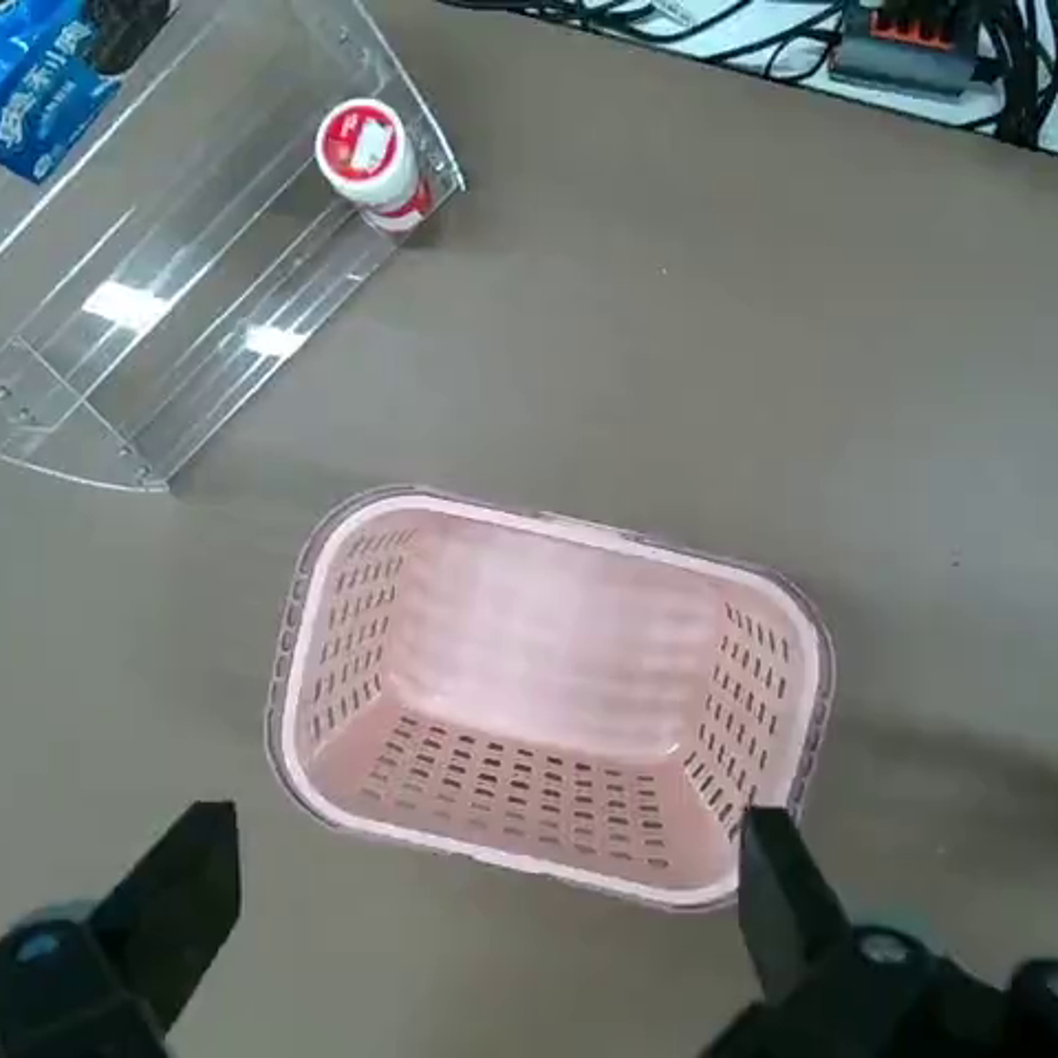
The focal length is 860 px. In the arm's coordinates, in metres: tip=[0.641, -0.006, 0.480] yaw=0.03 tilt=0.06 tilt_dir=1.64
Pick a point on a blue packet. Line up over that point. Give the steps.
Blue packet: pixel (18, 76)
Where the gripper would land: (540, 569)
Error right in the image ≈ -0.224 m
Error up in the image ≈ 0.241 m
Image right, in the arm's axes = (cos(yaw), sin(yaw)) = (cos(0.03), sin(0.03)) = (1.000, 0.030)
Image up, in the arm's axes = (-sin(yaw), cos(yaw)) = (-0.030, 1.000)
Move = error right · image right + error up · image up = -0.224 · (1.000, 0.030) + 0.241 · (-0.030, 1.000) = (-0.231, 0.234) m
New position = tip + move = (0.641, -0.006) + (-0.231, 0.234) = (0.410, 0.228) m
Length of the move = √((-0.231)² + 0.234²) = 0.329 m
Lined up before the move (within 0.02 m)? 0.329 ≥ 0.02, so no
